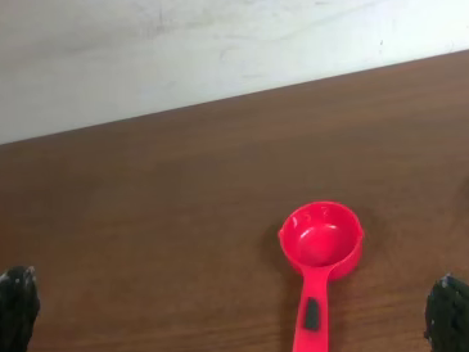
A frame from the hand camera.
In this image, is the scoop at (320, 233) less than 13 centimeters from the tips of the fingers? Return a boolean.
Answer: False
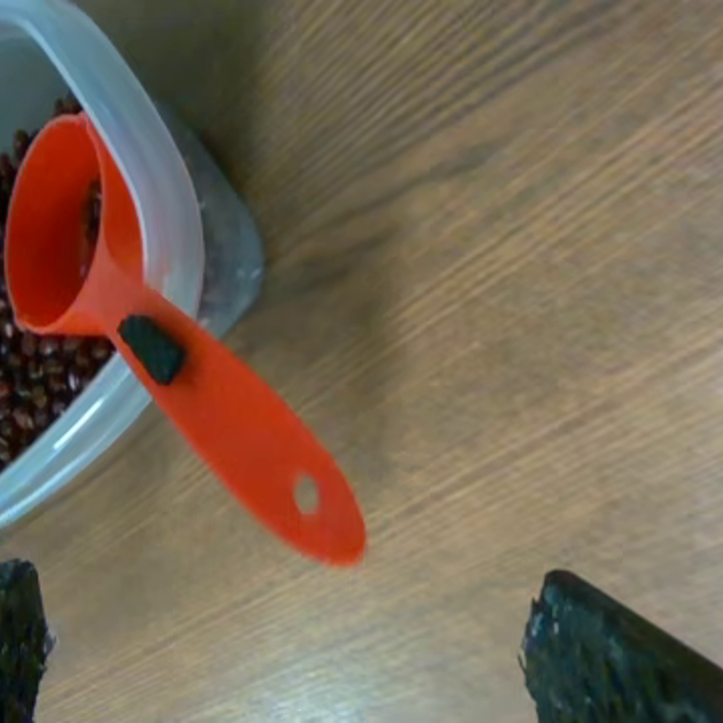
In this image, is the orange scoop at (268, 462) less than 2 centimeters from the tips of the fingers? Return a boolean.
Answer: False
